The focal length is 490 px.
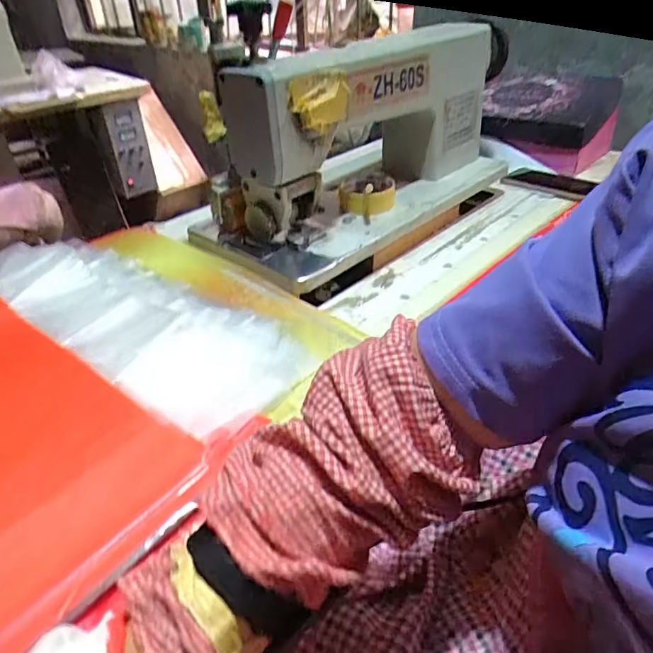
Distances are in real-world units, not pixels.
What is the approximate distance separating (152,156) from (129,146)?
12.8cm

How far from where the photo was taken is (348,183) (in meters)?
0.725

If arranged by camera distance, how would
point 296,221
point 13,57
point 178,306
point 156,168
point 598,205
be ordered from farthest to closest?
point 156,168 > point 13,57 > point 296,221 > point 178,306 > point 598,205

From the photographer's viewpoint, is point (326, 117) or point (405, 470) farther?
point (326, 117)

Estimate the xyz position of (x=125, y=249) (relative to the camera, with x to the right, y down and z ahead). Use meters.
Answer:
(-0.281, -0.107, 0.689)

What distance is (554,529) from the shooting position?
227 millimetres

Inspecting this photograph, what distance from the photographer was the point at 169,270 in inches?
24.54

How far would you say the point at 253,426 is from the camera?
0.398 meters

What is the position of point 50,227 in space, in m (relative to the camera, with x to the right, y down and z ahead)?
(-0.885, -0.317, 1.582)

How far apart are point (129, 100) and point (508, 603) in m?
2.290

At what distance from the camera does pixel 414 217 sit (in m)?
0.686

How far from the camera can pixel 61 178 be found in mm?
2142

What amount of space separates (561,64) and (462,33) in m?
0.656

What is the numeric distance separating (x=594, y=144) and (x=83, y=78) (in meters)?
2.170

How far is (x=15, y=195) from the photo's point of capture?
1.556 meters

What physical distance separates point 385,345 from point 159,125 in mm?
2473

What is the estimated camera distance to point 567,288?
0.226m

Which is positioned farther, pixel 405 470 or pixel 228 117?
pixel 228 117

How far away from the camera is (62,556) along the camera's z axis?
1.007 ft

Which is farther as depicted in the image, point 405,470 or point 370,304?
point 370,304

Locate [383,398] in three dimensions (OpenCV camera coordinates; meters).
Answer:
(0.029, 0.037, 0.254)

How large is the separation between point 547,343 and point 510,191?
2.451 ft

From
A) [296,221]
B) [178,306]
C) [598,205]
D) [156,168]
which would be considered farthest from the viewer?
[156,168]
